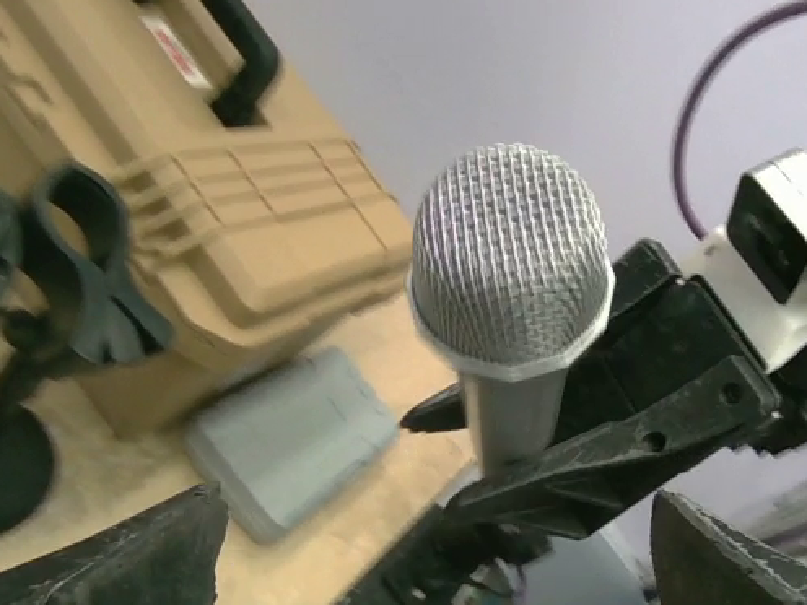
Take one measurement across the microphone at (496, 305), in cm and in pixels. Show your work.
Actual size ~ 4.7 cm
Edge pixels: (425, 338), (605, 257)
Size in the image = sqrt((605 - 425)**2 + (338 - 257)**2) = 197 px
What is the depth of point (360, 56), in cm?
90.2
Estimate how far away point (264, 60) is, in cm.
47.6
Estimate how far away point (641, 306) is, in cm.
27.8
